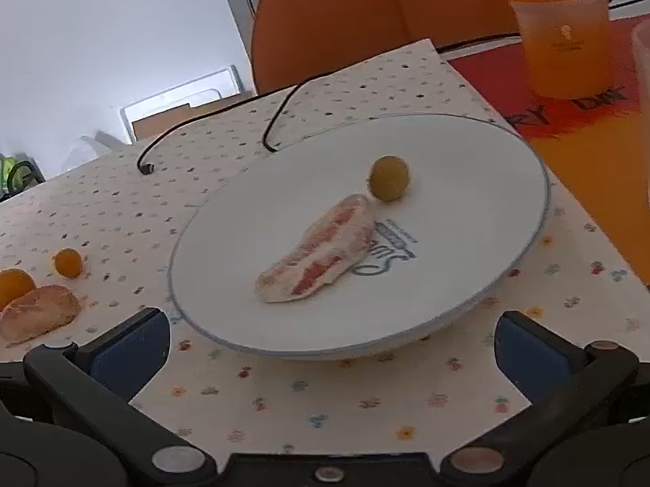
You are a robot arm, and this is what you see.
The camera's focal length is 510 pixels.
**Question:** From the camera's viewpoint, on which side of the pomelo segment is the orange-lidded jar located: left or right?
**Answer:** Right

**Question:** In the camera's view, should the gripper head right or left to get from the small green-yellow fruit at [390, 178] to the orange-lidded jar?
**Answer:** Right

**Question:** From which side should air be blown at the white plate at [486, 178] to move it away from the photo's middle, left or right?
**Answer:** Left

